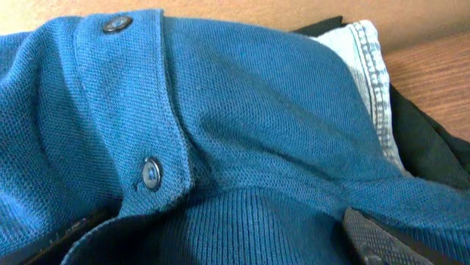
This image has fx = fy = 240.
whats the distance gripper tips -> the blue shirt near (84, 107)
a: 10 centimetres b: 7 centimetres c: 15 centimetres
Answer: b
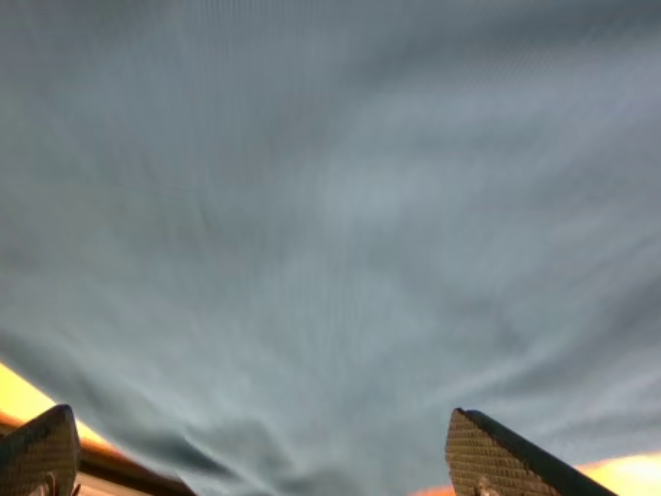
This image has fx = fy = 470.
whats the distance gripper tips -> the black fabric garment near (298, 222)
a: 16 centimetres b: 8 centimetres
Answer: b
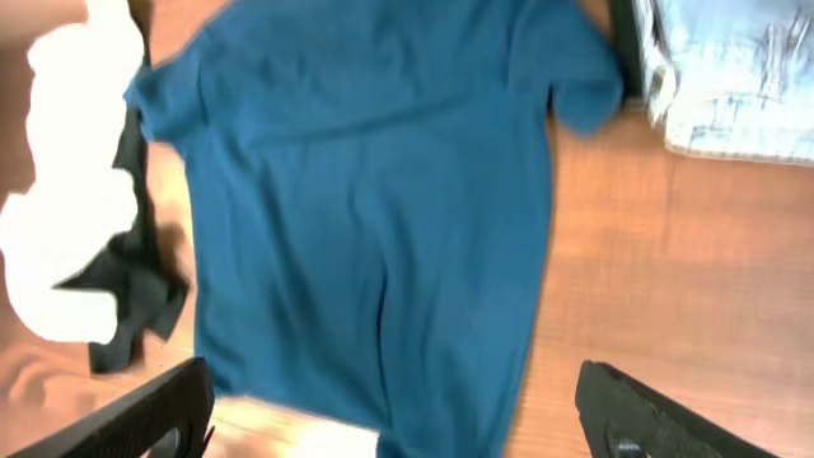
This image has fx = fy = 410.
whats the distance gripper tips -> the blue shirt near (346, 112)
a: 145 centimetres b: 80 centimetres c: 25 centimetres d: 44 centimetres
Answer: d
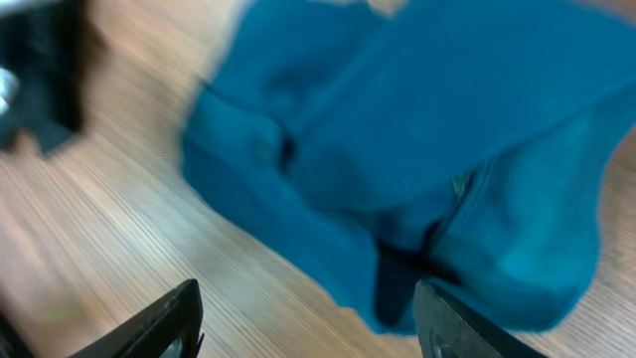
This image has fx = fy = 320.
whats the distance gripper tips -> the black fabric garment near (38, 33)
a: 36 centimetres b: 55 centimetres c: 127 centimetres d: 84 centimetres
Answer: a
